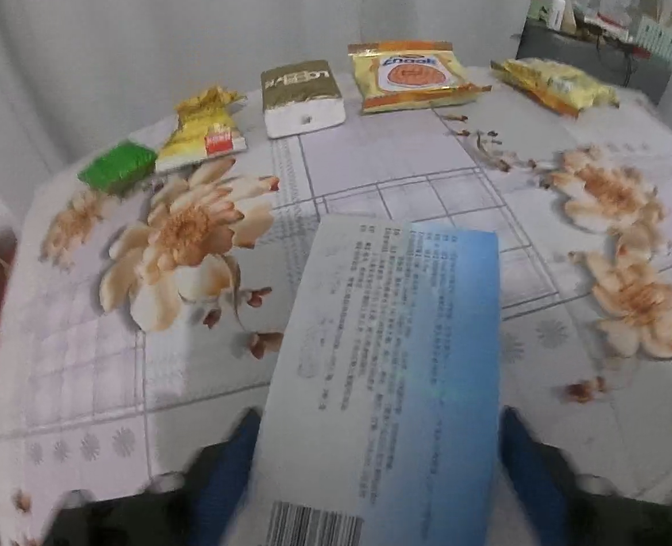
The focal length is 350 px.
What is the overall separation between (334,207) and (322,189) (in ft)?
0.057

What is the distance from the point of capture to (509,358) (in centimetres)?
12.9

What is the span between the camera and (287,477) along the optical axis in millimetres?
88

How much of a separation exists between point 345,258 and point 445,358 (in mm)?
50

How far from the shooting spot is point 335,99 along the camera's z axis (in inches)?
8.56

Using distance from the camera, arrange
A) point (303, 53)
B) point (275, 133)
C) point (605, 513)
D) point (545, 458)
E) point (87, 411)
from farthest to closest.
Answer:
point (303, 53)
point (275, 133)
point (87, 411)
point (545, 458)
point (605, 513)

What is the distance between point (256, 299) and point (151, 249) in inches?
3.35

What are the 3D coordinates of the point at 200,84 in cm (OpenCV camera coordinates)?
(-32.9, -45.8, 71.5)

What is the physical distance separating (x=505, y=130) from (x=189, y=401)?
0.255m

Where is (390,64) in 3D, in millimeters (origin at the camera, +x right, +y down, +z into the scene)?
(38, -171, 249)

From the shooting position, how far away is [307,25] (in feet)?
2.216

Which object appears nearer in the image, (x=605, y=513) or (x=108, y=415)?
(x=605, y=513)

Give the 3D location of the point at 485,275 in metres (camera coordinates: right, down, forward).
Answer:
(0.052, 0.000, 0.116)

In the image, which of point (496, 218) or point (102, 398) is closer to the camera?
point (102, 398)

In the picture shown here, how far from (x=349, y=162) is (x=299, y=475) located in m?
0.173

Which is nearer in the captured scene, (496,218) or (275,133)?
(496,218)

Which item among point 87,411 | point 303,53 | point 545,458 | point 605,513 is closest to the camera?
point 605,513

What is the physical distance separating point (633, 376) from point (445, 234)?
0.111 m

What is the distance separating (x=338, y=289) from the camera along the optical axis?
0.120m

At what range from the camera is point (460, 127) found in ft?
0.728

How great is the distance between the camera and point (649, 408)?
0.337 feet

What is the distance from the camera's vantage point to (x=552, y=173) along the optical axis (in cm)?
19.0

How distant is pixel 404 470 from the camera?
3.35 inches
